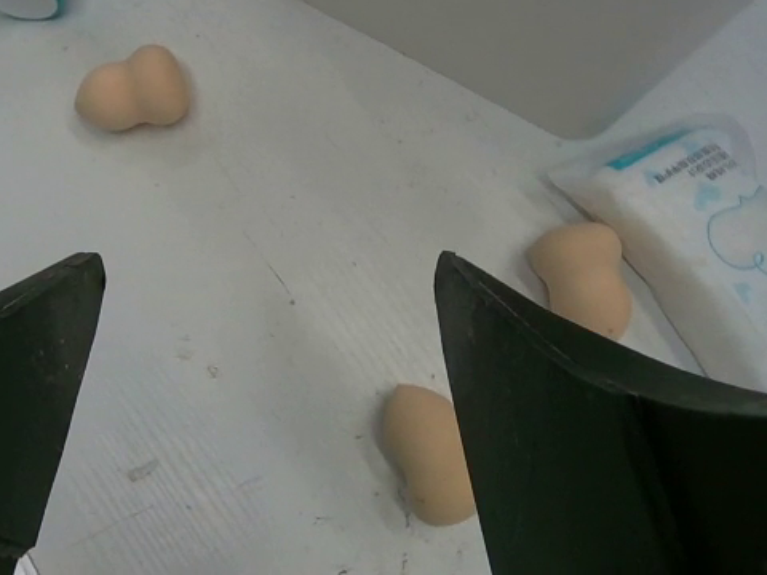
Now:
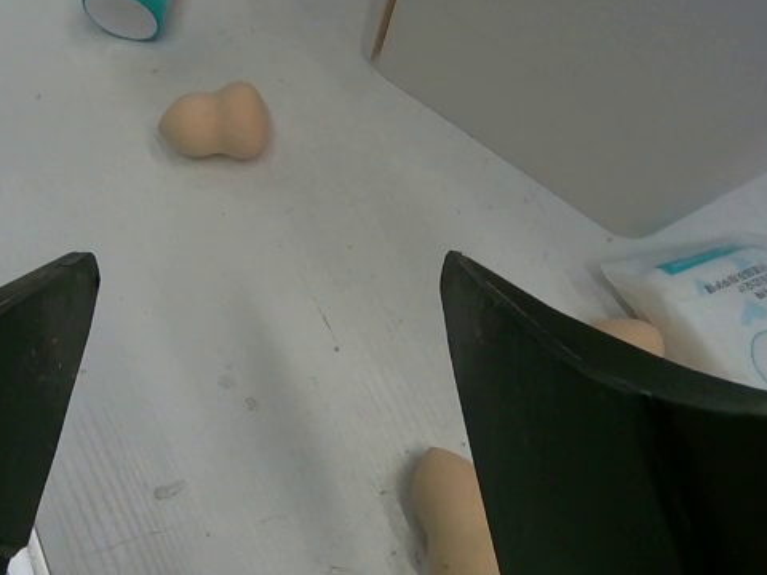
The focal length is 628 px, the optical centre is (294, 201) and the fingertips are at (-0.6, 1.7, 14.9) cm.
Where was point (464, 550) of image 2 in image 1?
[436, 480]
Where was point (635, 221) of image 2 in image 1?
[583, 121]
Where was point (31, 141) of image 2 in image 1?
out of view
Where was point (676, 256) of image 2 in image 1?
[625, 150]
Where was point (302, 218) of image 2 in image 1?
[239, 174]
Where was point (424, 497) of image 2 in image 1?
[396, 434]
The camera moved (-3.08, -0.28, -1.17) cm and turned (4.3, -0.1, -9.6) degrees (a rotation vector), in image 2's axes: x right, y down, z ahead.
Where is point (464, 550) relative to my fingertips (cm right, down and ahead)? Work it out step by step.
Match in image 1: (436, 480)
Lens distortion: small
With the camera's turn undone = (436, 480) rotated by (-4.3, 0.1, 9.6) degrees = (388, 559)
Parallax in x = 388 - 464 = -76 px
Pixels from centre = 388 - 294 = 94 px
Depth = (focal length * move right - pixels from centre * move ahead) / parallax = (628 * (-3.08) - 94 * (-1.17)) / (-76) = (-1934.24 - (-109.98)) / (-76) = -1824.26 / (-76) = 24.0 cm
Right of the camera ~ 6.5 cm
Down from the camera ~ 13.6 cm
From the fingertips = (right, down, depth) - fingertips = (6.5, 13.6, 24.0) - (-0.6, 1.7, 14.9) = (7.1, 11.9, 9.1) cm
Would the fingertips close on that exact spot? no
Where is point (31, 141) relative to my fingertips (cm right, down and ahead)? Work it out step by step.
Match in image 1: out of view, so can't triangulate
Depth by eye ~ 33.8 cm
Right of the camera = (x - centre x) * depth / focal length = (31 - 294) * 33.8 / 628 = -14.2 cm
Down from the camera = (y - centre y) * depth / focal length = (141 - 201) * 33.8 / 628 = -3.2 cm
From the fingertips = (right, down, depth) - fingertips = (-14.2, -3.2, 33.8) - (-0.6, 1.7, 14.9) = (-13.6, -4.9, 18.9) cm
Would the fingertips close on that exact spot? no
